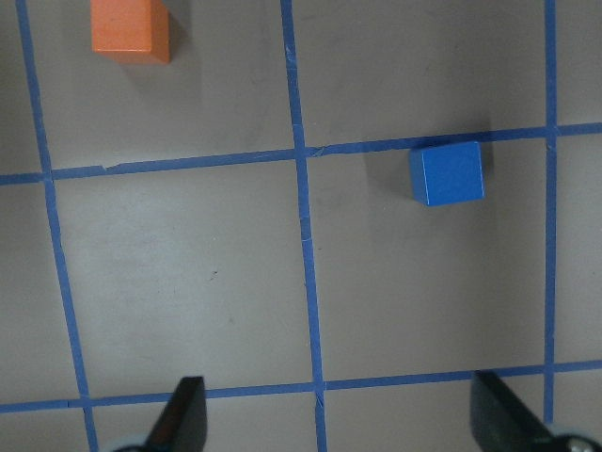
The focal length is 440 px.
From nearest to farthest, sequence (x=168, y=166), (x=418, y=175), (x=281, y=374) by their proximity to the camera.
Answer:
(x=418, y=175) → (x=168, y=166) → (x=281, y=374)

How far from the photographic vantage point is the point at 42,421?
466 millimetres

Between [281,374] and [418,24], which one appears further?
[281,374]

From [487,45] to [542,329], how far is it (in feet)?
0.928

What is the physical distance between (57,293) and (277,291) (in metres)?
0.223

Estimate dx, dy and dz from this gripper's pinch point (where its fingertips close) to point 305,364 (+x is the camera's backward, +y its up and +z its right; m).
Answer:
(-0.292, -0.086, -0.009)

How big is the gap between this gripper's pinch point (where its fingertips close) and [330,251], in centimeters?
27.5

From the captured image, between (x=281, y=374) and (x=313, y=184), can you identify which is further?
(x=281, y=374)

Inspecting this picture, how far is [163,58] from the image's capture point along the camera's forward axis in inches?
15.36

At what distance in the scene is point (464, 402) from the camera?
0.457m

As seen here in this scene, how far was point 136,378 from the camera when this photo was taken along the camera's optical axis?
1.498 ft

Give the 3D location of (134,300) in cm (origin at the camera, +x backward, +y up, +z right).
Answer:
(-44.3, -7.6, -17.1)

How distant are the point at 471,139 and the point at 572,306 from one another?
0.199 m

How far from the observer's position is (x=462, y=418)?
18.11 inches

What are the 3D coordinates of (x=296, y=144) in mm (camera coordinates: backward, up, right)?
(-416, 77, -6)

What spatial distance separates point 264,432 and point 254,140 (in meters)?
0.305

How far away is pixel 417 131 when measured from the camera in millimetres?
412

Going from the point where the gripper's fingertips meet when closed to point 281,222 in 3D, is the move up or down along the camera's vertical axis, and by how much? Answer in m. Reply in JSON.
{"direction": "up", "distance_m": 0.061}

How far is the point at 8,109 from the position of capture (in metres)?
0.414

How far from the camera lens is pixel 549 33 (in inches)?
15.64

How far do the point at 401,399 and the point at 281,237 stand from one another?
0.694ft

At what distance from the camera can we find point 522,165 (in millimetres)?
417

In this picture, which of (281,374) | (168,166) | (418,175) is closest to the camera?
(418,175)

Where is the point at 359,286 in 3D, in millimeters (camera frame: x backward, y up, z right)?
(-438, -61, 57)

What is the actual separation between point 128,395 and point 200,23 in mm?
380

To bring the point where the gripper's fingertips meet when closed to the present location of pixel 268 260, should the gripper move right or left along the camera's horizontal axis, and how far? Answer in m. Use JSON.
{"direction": "left", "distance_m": 0.046}

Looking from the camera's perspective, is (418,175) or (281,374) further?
(281,374)
